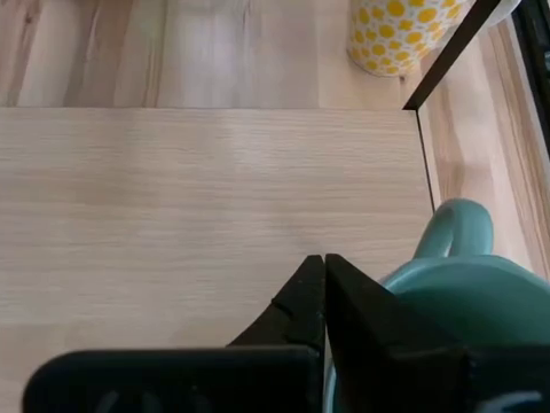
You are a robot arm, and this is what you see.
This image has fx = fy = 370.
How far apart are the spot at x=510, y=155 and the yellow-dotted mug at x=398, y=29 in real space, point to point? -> 13cm.
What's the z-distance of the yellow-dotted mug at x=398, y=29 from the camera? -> 25cm.
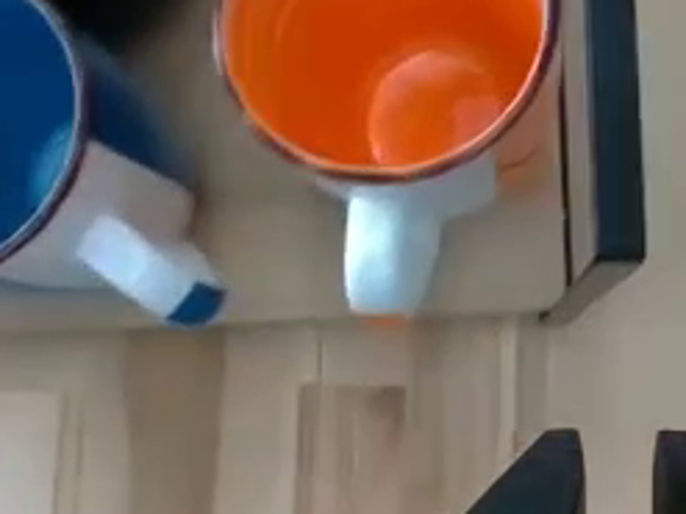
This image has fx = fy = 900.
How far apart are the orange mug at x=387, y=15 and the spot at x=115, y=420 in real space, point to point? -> 20cm.
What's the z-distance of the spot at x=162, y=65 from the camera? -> 36cm.
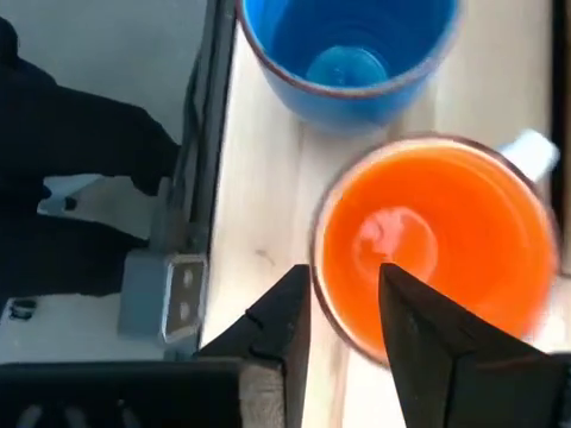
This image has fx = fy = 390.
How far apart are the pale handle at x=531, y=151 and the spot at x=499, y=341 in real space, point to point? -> 12cm.
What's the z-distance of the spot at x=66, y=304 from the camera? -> 111cm.
